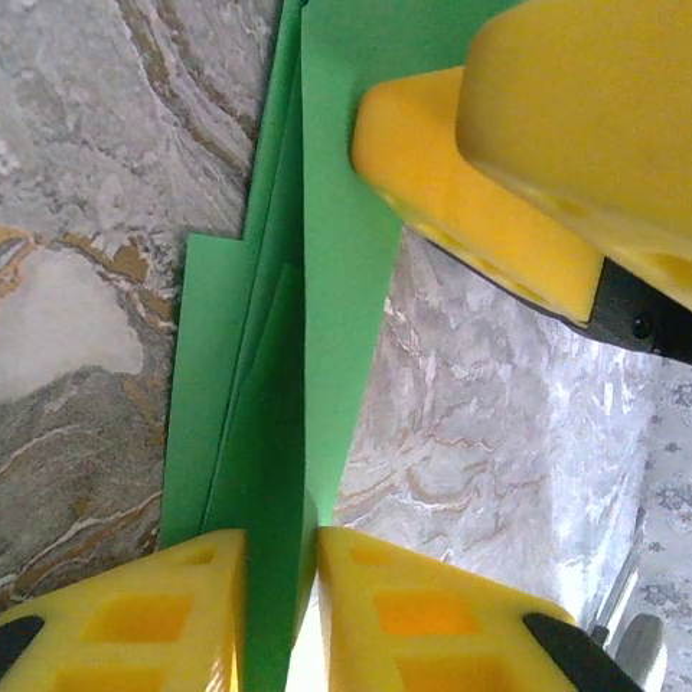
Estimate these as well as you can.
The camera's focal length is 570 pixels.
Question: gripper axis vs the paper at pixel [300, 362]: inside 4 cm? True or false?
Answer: true

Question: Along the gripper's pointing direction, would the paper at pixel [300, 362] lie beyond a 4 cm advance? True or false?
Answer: false

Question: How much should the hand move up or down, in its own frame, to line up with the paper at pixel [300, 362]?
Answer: 2.4 cm up

